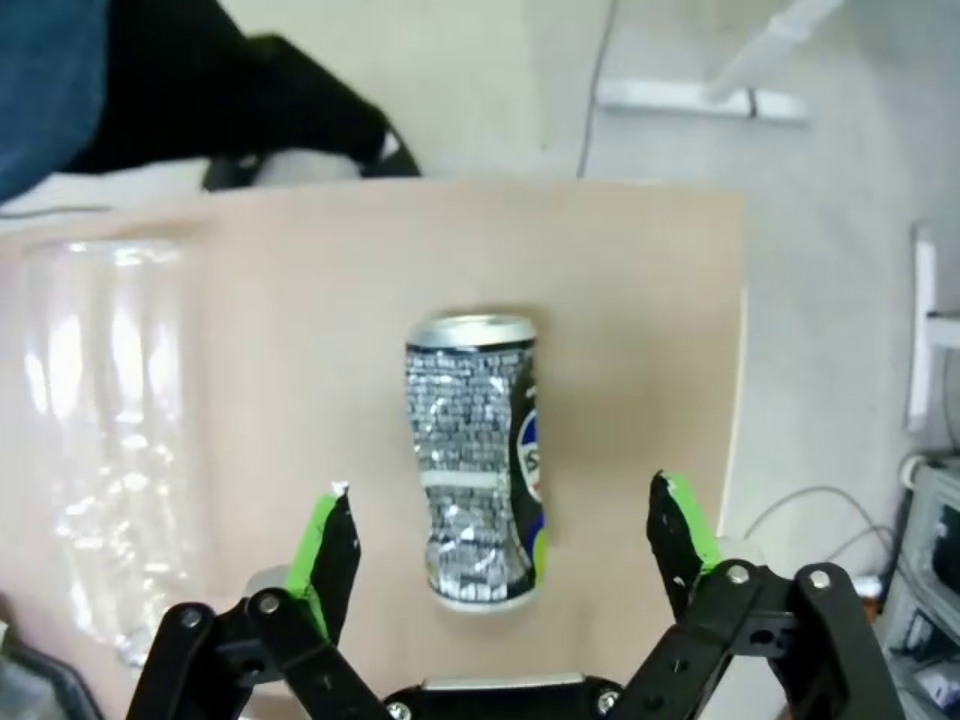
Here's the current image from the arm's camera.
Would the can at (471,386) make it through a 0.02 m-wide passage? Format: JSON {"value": false}
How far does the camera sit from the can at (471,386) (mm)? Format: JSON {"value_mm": 196}
